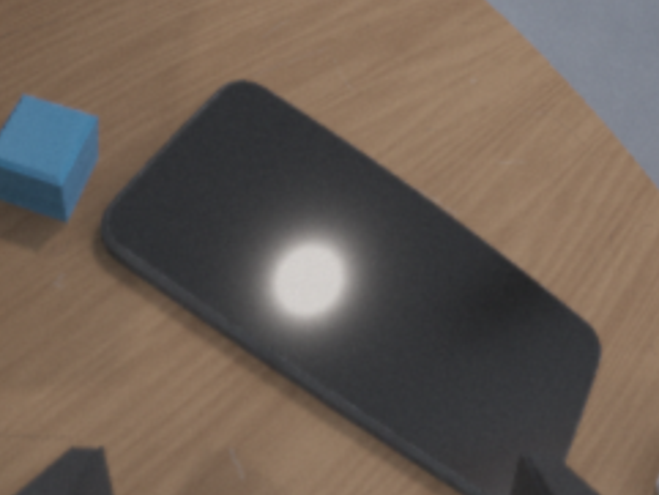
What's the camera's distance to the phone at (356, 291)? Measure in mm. It's 159 millimetres away.
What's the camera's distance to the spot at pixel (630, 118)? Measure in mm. It's 1805 millimetres away.
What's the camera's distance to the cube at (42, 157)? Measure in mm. It's 132 millimetres away.
